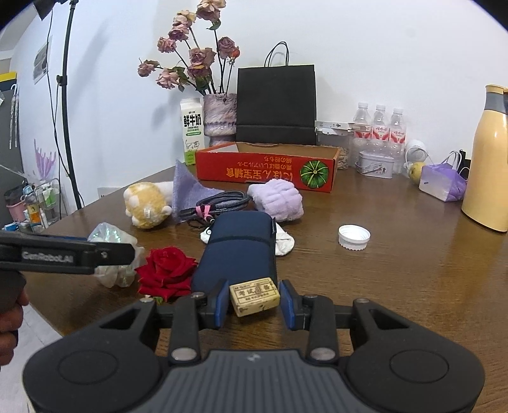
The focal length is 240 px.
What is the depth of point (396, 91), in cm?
58.6
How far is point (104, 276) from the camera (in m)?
0.187
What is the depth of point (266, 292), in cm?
14.3
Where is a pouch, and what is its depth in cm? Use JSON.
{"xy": [238, 251], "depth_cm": 21.6}
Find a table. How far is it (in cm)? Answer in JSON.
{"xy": [397, 270], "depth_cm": 22.8}
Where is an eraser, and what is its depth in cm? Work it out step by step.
Position in the image: (255, 296)
Edge pixels: (251, 280), (259, 312)
Span in pixels = sqrt((259 - 251)^2 + (312 - 280)^2) = 33 px
Actual span ≈ 2.1 cm
Distance from the camera = focal length * actual span / span in pixels = 240 * 2.1 / 33 = 15.3 cm
